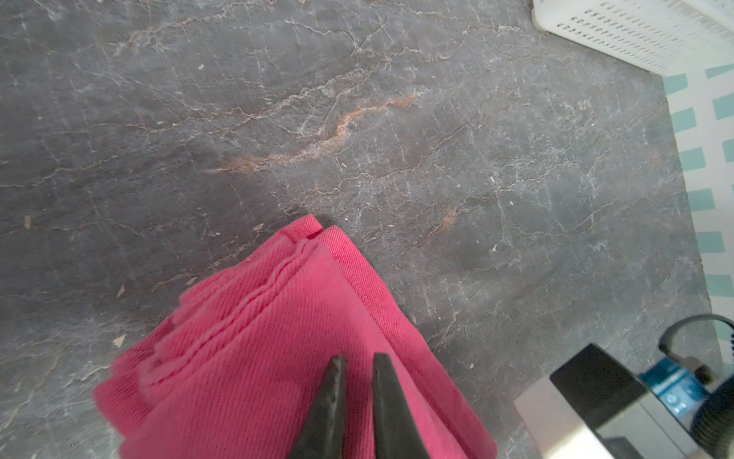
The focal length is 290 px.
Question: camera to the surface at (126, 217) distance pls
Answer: 15.8 centimetres

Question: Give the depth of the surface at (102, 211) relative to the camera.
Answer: 15.4 centimetres

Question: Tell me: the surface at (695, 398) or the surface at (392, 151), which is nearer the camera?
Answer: the surface at (695, 398)

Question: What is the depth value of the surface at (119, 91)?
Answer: 16.0 centimetres

